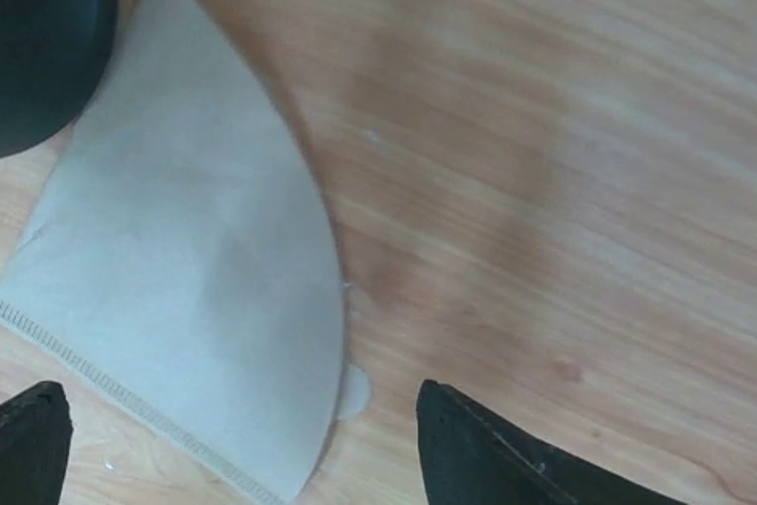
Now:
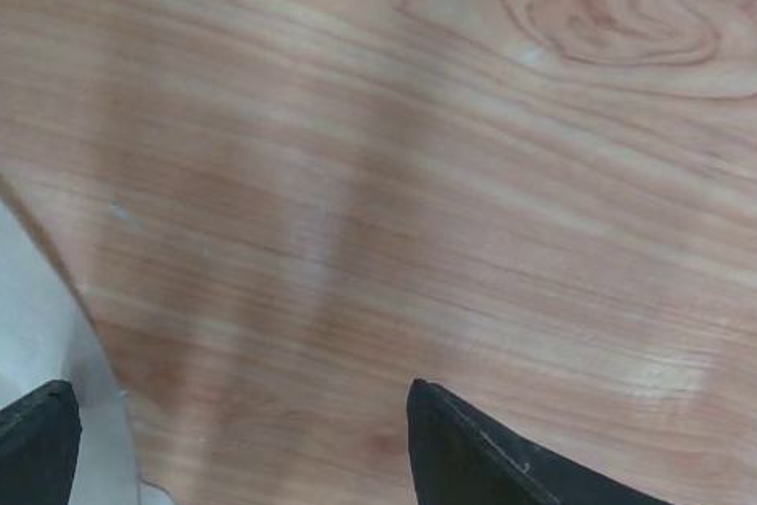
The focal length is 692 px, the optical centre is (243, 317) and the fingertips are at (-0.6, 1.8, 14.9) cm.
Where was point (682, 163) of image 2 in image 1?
out of view
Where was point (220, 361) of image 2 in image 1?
[431, 272]
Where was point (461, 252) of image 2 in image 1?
[671, 212]
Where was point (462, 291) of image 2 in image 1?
[663, 248]
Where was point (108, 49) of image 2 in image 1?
out of view
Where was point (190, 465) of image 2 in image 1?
[388, 354]
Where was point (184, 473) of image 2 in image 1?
[381, 359]
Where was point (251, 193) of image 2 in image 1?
[482, 133]
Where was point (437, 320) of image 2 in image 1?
[634, 270]
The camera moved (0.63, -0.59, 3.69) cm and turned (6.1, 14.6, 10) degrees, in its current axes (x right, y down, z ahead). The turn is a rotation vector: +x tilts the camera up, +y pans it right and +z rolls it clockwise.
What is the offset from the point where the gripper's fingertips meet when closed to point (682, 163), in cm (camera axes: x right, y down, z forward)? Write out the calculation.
Match in image 1: out of view, so can't triangulate
Estimated depth ≈ 14.5 cm
Right of the camera = (x - centre x) * depth / focal length = (682 - 243) * 14.5 / 692 = 9.2 cm
Down from the camera = (y - centre y) * depth / focal length = (163 - 317) * 14.5 / 692 = -3.2 cm
Offset = (right, down, depth) - fingertips = (9.2, -3.2, 14.5) - (-0.6, 1.8, 14.9) = (9.8, -5.0, -0.4) cm
If I closed now, would that point be between the fingertips? no
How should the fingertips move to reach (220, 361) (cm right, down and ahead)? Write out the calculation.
Match in image 1: (431, 272)
Lens distortion: small
Without the rotation = (431, 272) rotated by (-6.1, -14.6, -10) degrees = (247, 330)
Parallax in y = 330 - 361 = -31 px
Pixels from centre = 330 - 317 = 13 px
Depth = (focal length * move down - pixels from centre * move ahead) / parallax = (692 * (-0.59) - 13 * 3.69) / (-31) = (-408.28 - 47.97) / (-31) = -456.25 / (-31) = 14.7 cm
Right of the camera = (x - centre x) * depth / focal length = (220 - 243) * 14.7 / 692 = -0.5 cm
Down from the camera = (y - centre y) * depth / focal length = (361 - 317) * 14.7 / 692 = 0.9 cm
Offset = (right, down, depth) - fingertips = (-0.5, 0.9, 14.7) - (-0.6, 1.8, 14.9) = (0.1, -0.9, -0.2) cm
If I closed now, would that point be between the fingertips? maybe
